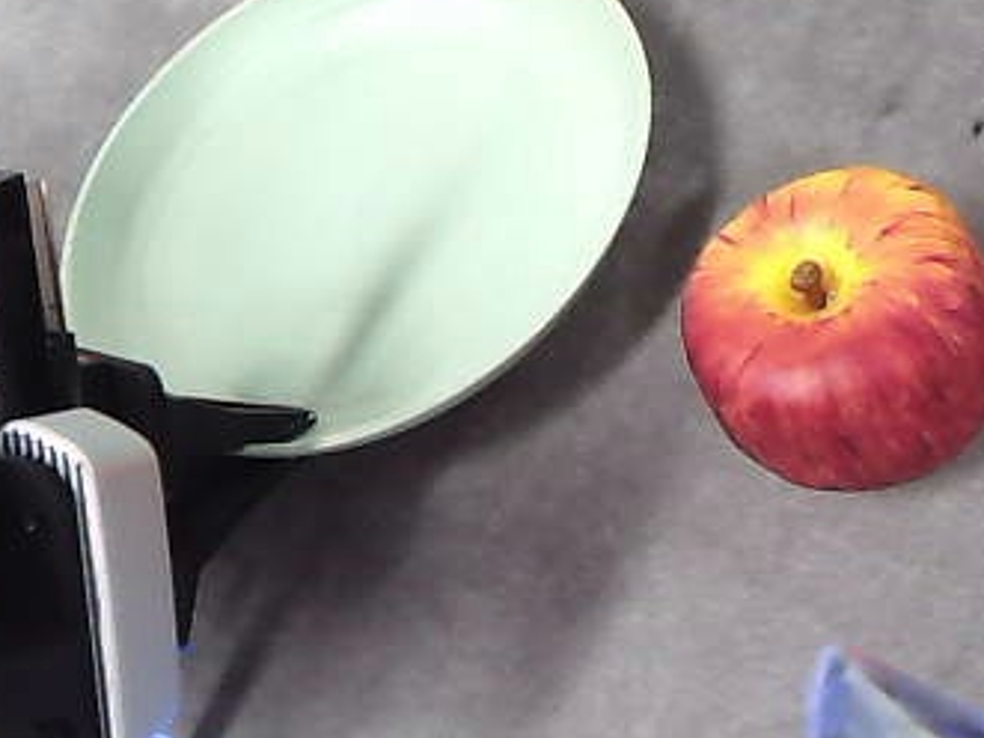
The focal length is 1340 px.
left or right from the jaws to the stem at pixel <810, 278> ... right
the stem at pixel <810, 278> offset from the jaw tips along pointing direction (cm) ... 18
